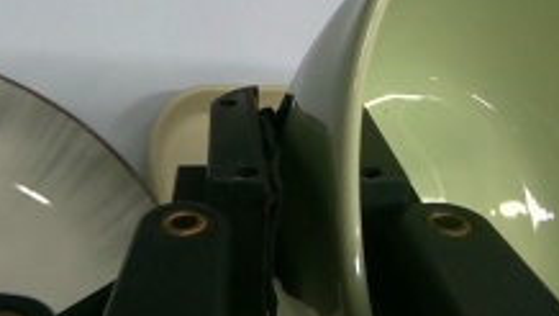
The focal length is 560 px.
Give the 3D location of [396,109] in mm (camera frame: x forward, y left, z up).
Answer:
(176, -36, 15)

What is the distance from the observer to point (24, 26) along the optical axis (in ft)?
0.66

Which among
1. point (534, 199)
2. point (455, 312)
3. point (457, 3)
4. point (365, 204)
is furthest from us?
point (534, 199)

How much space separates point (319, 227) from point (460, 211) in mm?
19

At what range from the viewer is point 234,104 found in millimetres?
108

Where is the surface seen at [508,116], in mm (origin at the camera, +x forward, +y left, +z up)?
(184, -73, 13)

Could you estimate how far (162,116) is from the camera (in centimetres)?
20.5

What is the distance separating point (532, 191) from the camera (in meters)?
0.19

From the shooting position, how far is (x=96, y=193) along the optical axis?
0.17 m

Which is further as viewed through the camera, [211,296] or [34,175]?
[34,175]

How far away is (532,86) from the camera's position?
18.0 centimetres

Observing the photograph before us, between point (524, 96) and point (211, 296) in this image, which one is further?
point (524, 96)

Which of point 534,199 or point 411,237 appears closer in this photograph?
point 411,237

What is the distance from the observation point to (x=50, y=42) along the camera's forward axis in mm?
206

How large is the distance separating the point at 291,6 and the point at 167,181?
136 millimetres

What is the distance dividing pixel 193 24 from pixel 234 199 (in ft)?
0.61

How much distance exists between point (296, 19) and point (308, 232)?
0.23 metres

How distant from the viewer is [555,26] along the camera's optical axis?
16.9cm

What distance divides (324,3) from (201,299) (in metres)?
0.27

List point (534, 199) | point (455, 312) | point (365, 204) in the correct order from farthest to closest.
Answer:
point (534, 199) > point (365, 204) > point (455, 312)

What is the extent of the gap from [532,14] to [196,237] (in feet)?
0.45

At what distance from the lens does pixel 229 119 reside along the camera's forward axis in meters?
0.10

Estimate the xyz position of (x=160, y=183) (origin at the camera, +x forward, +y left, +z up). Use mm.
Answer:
(198, 43, -9)
